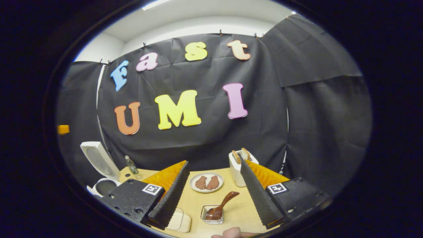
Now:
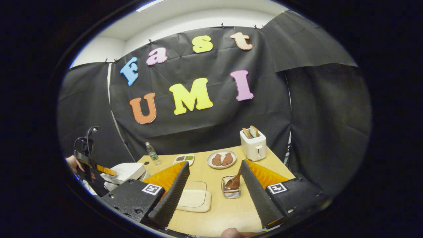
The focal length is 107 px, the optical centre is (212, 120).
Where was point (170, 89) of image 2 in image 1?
[155, 100]
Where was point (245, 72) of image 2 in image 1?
[240, 85]
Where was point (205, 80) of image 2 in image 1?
[195, 92]
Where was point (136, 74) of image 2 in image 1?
[124, 80]
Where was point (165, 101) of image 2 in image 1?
[149, 113]
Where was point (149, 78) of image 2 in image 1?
[137, 85]
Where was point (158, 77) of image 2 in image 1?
[146, 85]
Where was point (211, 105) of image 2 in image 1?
[199, 121]
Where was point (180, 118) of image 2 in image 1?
[164, 133]
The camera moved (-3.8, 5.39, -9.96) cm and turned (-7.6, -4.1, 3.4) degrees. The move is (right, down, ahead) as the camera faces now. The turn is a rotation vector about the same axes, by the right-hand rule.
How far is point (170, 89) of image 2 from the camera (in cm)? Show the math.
Match in image 1: (155, 100)
Lens distortion: too large to triangulate
Estimated depth ≈ 87.8 cm
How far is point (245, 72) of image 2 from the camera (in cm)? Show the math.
Match in image 1: (240, 85)
Lens distortion: too large to triangulate
Estimated depth ≈ 84.9 cm
